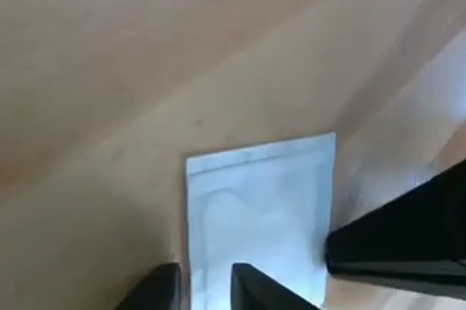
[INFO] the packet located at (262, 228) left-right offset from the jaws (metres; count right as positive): +0.015
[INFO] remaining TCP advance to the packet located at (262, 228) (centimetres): 2.1
